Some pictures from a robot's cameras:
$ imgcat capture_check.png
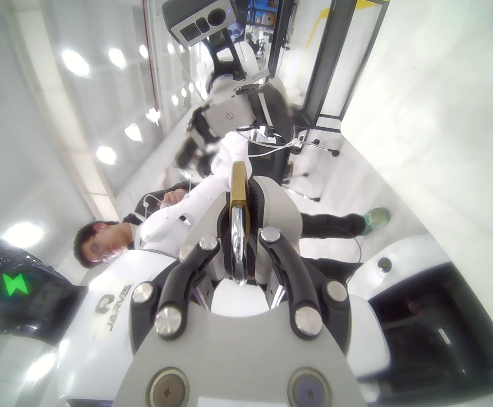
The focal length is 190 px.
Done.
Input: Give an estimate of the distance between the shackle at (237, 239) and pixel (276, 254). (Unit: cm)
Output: 2.3
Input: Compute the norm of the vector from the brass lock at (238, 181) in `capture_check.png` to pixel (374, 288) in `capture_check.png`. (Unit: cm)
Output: 76.3
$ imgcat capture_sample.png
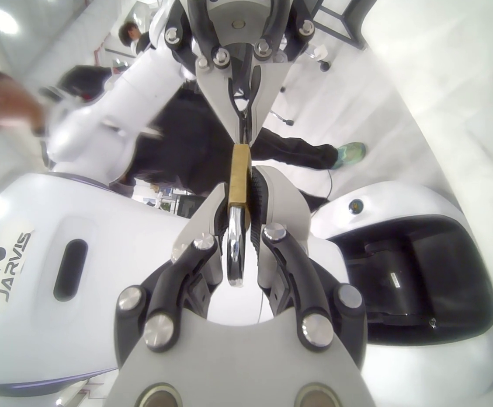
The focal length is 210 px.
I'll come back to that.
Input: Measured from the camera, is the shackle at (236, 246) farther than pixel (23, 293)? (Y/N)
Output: N
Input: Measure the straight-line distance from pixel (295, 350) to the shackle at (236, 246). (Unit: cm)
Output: 4.4
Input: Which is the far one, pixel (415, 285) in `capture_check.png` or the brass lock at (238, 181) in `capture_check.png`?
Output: pixel (415, 285) in `capture_check.png`
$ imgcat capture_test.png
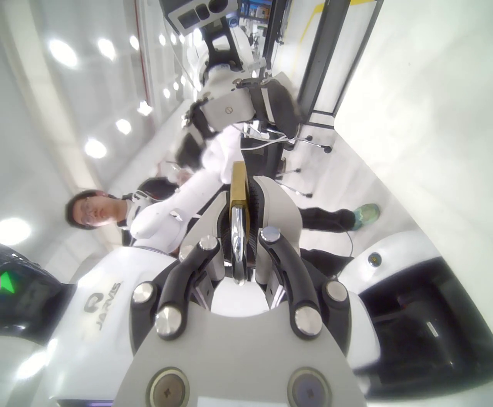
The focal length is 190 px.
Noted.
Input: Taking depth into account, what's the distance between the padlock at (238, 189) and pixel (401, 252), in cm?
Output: 67.0
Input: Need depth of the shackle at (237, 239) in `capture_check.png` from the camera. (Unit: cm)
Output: 9.2
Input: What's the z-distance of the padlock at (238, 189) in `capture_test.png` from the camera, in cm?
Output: 9.9
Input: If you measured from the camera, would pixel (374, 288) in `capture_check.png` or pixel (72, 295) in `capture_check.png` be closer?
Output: pixel (72, 295) in `capture_check.png`
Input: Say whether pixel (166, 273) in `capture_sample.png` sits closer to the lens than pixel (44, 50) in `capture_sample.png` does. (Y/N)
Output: Y
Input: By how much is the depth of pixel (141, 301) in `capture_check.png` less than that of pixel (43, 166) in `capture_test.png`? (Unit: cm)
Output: 242.7
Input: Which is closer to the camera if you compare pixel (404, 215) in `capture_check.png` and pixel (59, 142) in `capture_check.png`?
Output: pixel (404, 215) in `capture_check.png`
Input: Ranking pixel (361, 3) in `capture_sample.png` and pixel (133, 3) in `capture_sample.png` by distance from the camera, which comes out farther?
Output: pixel (133, 3) in `capture_sample.png`
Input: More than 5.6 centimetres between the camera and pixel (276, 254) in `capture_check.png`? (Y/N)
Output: Y
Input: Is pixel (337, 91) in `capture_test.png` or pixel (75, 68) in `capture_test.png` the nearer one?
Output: pixel (337, 91) in `capture_test.png`
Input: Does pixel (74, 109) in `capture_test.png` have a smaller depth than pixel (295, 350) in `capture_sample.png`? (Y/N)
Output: N
